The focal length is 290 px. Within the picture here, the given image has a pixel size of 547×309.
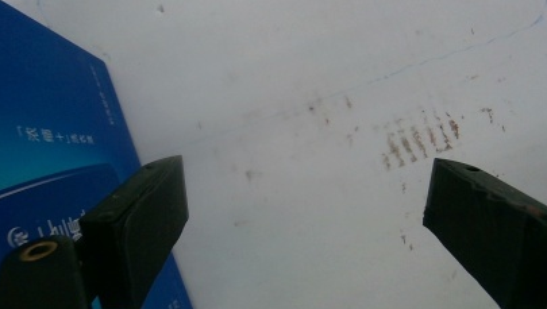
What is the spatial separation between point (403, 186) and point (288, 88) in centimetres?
12.9

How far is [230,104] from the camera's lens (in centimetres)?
24.5

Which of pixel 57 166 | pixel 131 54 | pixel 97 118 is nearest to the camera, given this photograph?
pixel 57 166

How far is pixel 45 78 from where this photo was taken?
15.8cm

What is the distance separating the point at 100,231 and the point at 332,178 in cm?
20.6

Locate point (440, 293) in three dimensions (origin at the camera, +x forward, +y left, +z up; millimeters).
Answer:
(252, -145, -121)

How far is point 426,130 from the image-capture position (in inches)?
9.81

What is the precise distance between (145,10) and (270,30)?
0.11 metres

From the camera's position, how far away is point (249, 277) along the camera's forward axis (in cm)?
24.7

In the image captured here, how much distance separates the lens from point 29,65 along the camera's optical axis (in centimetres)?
14.9

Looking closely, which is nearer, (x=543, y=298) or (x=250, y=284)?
(x=543, y=298)

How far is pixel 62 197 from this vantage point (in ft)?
0.46

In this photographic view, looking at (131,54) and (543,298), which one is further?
(131,54)

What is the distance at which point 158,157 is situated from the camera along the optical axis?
0.24m

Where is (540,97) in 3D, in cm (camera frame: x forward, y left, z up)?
(25.2, -23.4, 5.0)

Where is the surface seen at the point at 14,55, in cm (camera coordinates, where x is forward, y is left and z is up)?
(14.1, 12.5, 4.8)

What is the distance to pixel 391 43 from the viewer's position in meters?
0.25

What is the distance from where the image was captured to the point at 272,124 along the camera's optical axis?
0.25 meters

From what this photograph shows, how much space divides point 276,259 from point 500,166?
21.1cm

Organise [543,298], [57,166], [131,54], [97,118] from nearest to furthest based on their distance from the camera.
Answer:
[543,298] → [57,166] → [97,118] → [131,54]

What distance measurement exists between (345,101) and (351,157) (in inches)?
1.86

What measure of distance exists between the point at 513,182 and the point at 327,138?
0.555 feet
